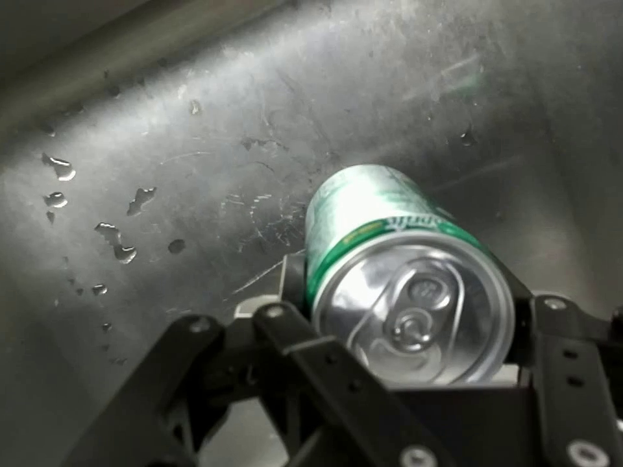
I want to know how far pixel <276, 336> is from the camera. Answer: 4.4 inches
How far away does the can located at <379, 202> sit from the point where this was shot? Answer: 6.0 inches
Find the depth of pixel <499, 445>. Answer: 3.3 inches
How far is pixel <483, 410> from where the picture was taken? Answer: 3.6 inches
What is the Euclidean distance between the can located at <379, 202> and pixel <483, 410>? Answer: 2.9 inches
